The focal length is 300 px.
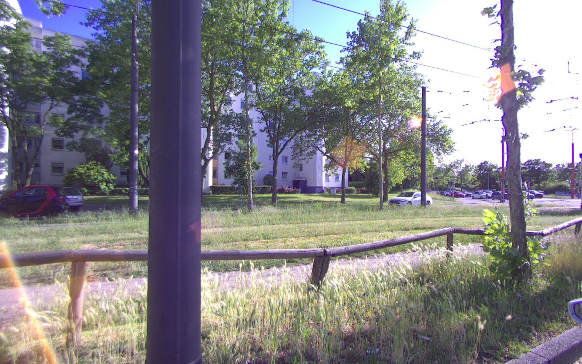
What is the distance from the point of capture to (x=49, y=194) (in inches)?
535

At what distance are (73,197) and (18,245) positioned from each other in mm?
9006

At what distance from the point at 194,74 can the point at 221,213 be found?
10221 millimetres

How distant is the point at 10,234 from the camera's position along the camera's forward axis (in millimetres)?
8145

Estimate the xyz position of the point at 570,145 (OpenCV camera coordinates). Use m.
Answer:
(52.49, -7.03, 56.55)

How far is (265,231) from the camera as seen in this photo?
28.3ft

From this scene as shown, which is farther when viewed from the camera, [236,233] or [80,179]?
[80,179]

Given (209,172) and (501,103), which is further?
(209,172)

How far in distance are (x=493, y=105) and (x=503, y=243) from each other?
2.00 m

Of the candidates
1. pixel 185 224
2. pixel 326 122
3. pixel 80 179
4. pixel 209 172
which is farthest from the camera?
pixel 209 172

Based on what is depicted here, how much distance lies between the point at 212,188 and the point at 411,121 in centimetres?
2597

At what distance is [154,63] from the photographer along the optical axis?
1.80 m

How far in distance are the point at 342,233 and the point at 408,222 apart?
4.01 metres

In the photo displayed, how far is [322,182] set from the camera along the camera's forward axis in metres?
58.1

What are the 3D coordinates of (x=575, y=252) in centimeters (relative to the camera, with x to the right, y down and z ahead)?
(495, 115, 523)

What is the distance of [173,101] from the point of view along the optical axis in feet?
5.97

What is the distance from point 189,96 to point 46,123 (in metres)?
36.0

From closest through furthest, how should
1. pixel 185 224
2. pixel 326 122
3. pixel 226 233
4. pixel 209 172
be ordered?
1. pixel 226 233
2. pixel 185 224
3. pixel 326 122
4. pixel 209 172

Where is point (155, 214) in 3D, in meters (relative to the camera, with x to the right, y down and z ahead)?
(-5.87, 1.24, 12.71)

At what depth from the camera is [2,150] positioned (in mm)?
29336

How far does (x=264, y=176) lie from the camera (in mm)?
48248

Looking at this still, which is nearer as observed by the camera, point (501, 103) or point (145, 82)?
point (145, 82)

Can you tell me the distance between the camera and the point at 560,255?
500cm
